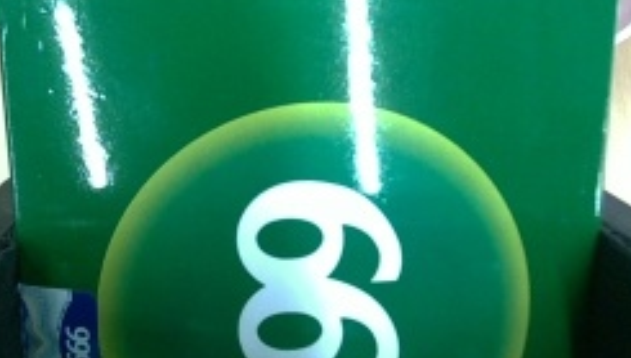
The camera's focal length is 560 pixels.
Operator: In this image, is the green carton seen at (315, 233) over 5 in away from the camera? (yes/no)
Robot: No.
Operator: Measure point (521, 194) to the green carton seen at (315, 233), straight line. Give it in inches. Number only.
Robot: 1.1
Operator: I'd like the distance from the camera to point (86, 209). Give it in inches. Number only.
Robot: 2.7
Operator: Estimate depth: point (181, 88). Give it in inches. Number only.
Robot: 2.6
Operator: Quick check: how far is point (135, 145) from point (181, 88)? Give it in inches. Number only.
Robot: 0.4
